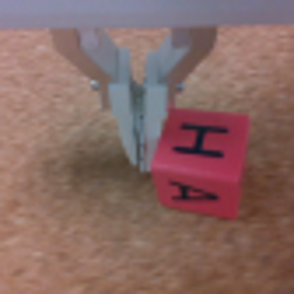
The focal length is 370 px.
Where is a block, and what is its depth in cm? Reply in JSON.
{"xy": [197, 166], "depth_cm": 14.3}
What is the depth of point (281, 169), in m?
0.179
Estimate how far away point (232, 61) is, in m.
0.231
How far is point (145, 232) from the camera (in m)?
0.171
